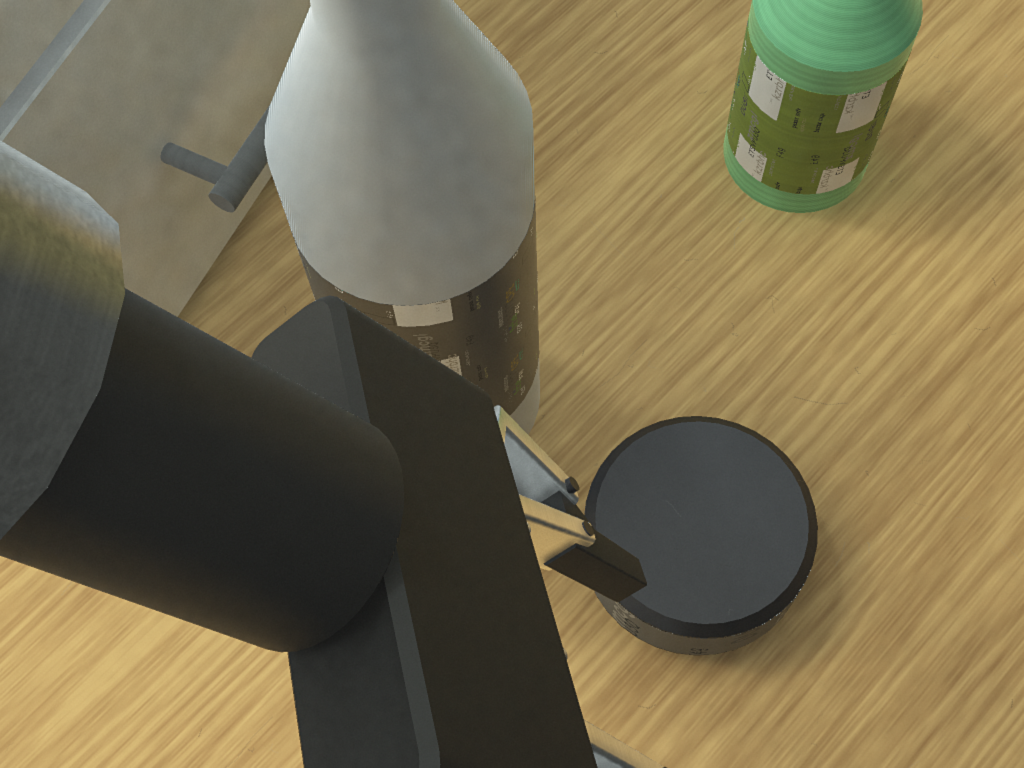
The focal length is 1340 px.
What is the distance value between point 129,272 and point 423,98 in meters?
0.213

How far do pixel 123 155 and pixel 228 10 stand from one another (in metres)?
0.071

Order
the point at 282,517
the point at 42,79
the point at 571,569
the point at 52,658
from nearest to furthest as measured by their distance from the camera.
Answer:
the point at 282,517, the point at 571,569, the point at 42,79, the point at 52,658

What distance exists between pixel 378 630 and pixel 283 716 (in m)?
0.264

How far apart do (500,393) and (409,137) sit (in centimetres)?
15.1

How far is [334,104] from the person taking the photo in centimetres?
33.7

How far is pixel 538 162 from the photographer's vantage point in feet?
1.943

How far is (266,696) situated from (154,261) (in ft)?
0.565

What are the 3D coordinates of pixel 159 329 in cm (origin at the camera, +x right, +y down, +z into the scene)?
(-5.8, -0.9, 21.9)

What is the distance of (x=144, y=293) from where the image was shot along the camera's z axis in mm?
524

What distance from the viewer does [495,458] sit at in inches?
12.54

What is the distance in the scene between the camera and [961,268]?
1.850ft

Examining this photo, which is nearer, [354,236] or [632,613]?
[354,236]

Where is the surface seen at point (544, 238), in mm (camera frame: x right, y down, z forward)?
(14, -63, 576)

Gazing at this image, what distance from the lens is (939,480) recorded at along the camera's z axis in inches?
20.69

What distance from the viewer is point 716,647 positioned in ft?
1.592

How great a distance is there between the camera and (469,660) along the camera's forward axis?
25.7 centimetres

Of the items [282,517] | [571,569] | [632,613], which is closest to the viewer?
[282,517]

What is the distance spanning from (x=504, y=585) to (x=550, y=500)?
0.268 feet

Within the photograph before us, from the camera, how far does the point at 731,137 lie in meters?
0.570

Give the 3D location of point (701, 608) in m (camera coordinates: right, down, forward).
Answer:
(0.067, 0.079, 0.472)

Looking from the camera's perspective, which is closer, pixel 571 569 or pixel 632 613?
pixel 571 569

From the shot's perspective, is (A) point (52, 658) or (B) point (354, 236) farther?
(A) point (52, 658)
